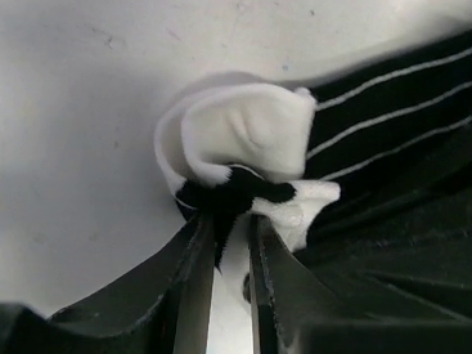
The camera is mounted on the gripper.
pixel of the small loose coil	can't see any small loose coil
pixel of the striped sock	column 408, row 102
